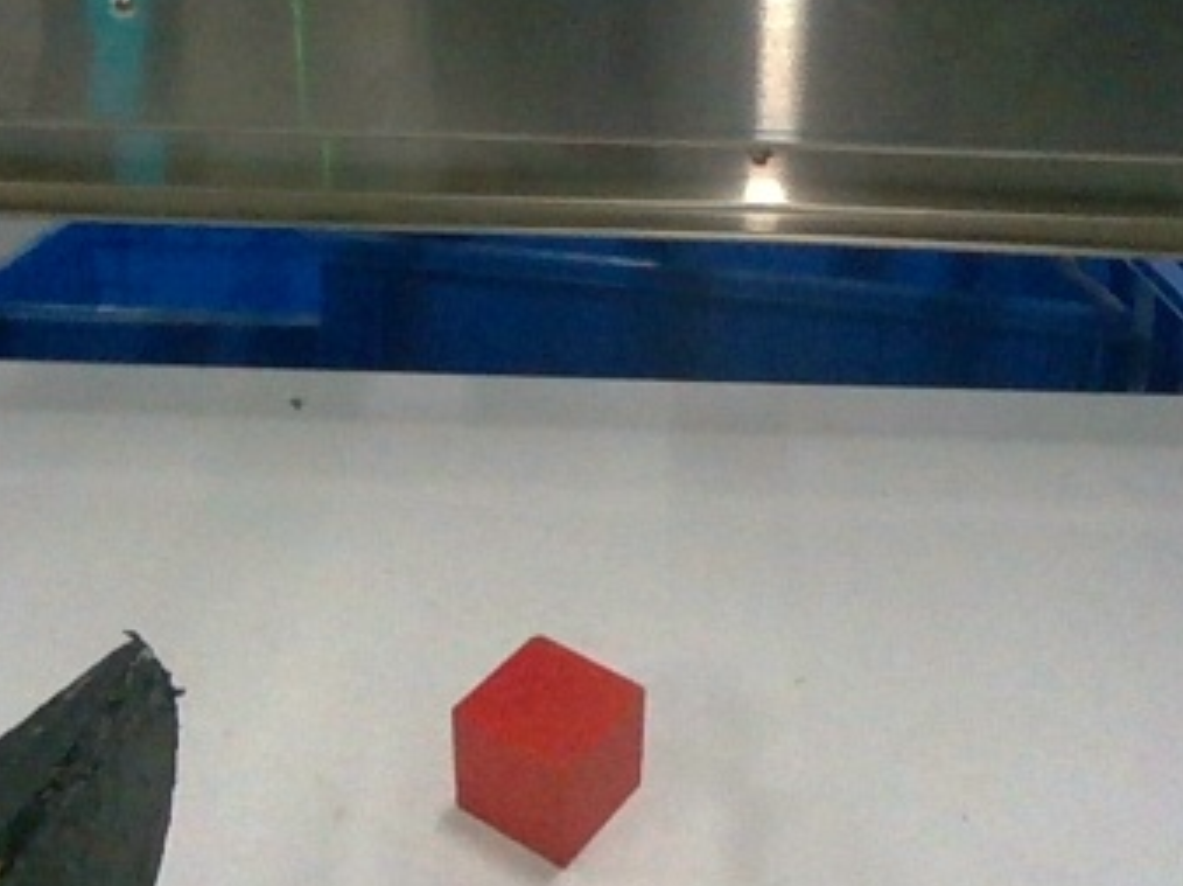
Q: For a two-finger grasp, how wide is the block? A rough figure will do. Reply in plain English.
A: The block has a width of 5 centimeters.
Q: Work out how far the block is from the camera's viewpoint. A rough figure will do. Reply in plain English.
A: From where the picture was taken, the block is about 33 centimeters away.
